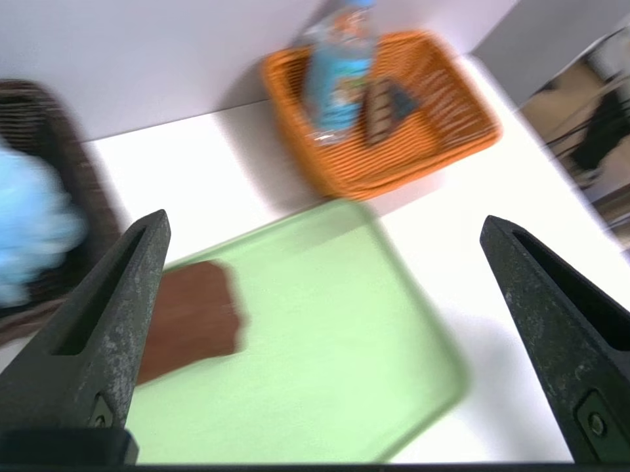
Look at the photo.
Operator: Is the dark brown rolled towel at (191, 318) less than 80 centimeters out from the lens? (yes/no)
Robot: yes
